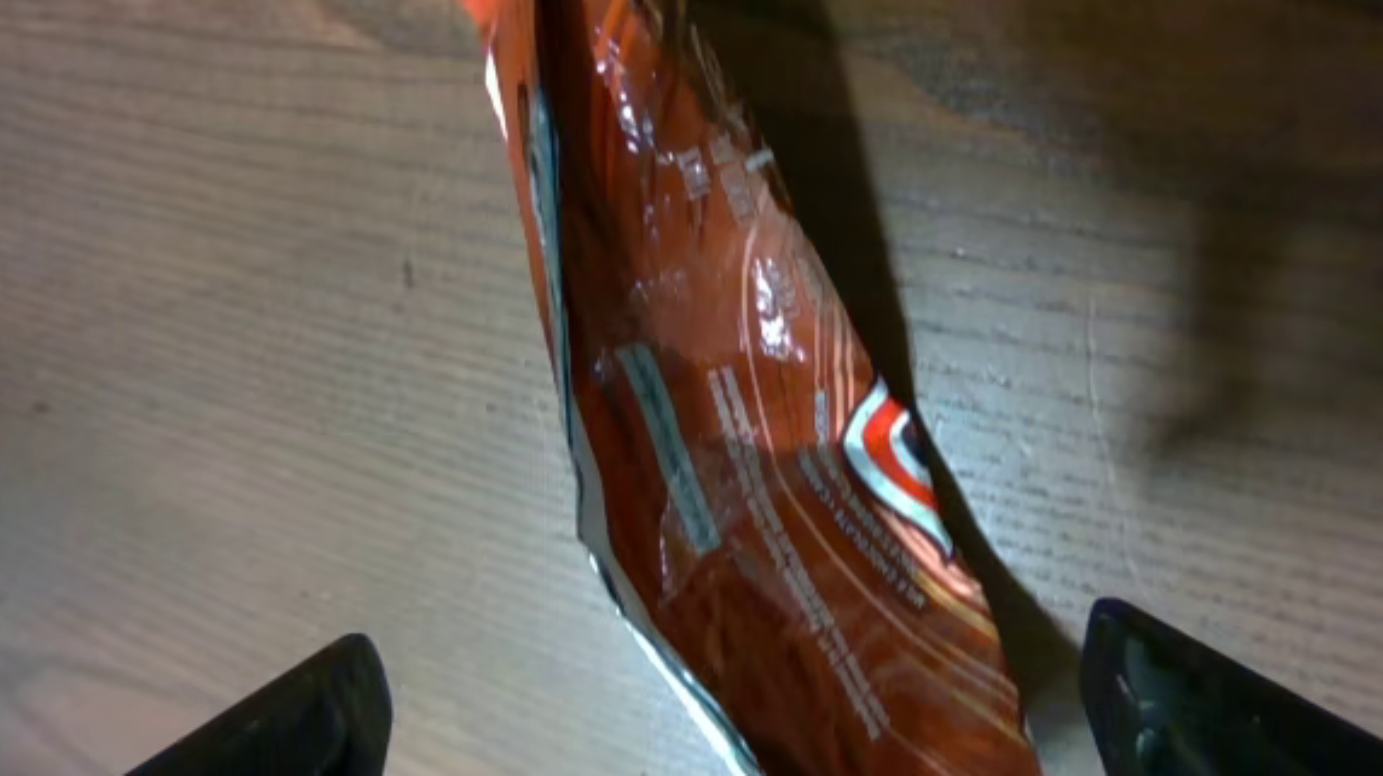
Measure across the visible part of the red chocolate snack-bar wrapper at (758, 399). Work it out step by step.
Actual size ≈ 4.3 cm
Opposite edges: (578, 473), (864, 356)
Apparent size = √((864 − 578)² + (473 − 356)²) = 309 px
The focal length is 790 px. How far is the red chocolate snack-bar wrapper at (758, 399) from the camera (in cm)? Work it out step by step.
Distance from the camera = focal length × actual size ÷ apparent size = 790 × 4.3 ÷ 309 = 11.0 cm
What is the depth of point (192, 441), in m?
0.177
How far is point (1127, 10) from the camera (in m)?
0.089
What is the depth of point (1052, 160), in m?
0.097
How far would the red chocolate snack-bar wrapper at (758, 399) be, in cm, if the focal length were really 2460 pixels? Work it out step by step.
Distance from the camera = focal length × actual size ÷ apparent size = 2460 × 4.3 ÷ 309 = 34.2 cm
